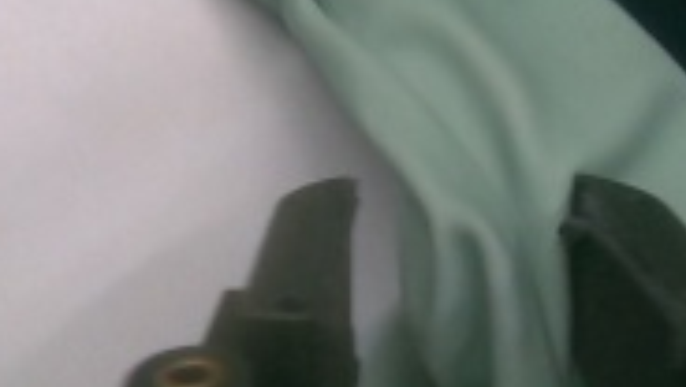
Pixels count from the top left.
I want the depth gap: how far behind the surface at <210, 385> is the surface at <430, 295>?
3 centimeters.
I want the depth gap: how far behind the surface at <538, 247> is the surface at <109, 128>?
5 centimeters.
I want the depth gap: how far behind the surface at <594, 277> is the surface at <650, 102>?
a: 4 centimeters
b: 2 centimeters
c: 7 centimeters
a: 4 centimeters
